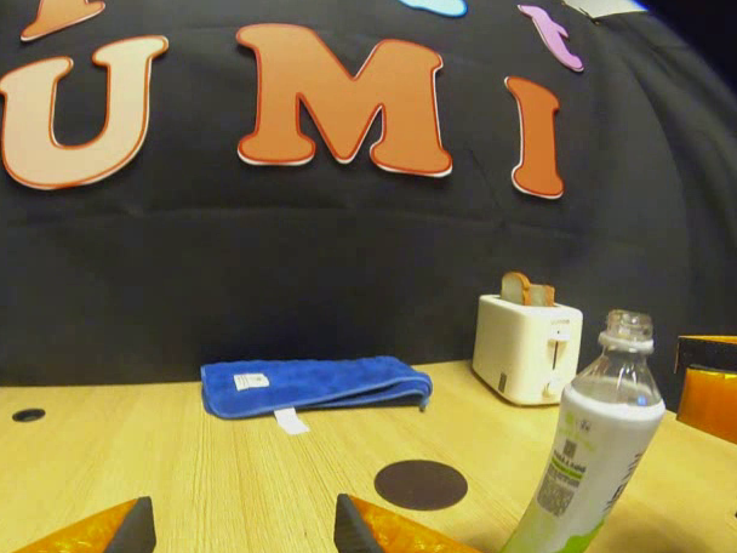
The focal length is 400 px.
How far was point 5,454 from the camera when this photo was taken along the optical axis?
25.8 centimetres

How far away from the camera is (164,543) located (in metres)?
0.203

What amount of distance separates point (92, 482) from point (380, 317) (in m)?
0.529

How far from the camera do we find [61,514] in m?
0.197

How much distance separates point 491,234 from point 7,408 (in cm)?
90.0

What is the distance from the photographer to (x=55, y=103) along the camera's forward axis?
43.4 centimetres

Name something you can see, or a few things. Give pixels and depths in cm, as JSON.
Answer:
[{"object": "table", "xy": [215, 456], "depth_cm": 36.8}]

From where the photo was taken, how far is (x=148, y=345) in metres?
0.559

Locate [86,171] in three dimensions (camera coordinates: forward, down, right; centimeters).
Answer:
(47.9, -21.5, -42.0)

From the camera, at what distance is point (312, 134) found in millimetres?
607

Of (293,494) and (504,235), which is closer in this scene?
(293,494)

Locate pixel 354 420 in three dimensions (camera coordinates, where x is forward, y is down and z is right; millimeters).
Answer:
(499, 219, -11)

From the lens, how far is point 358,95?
24.03 inches

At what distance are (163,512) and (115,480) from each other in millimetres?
83

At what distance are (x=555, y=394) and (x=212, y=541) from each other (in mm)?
547

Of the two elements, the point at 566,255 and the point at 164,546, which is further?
the point at 566,255

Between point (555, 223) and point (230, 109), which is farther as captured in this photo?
point (555, 223)

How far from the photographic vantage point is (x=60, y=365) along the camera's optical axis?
1.620 ft
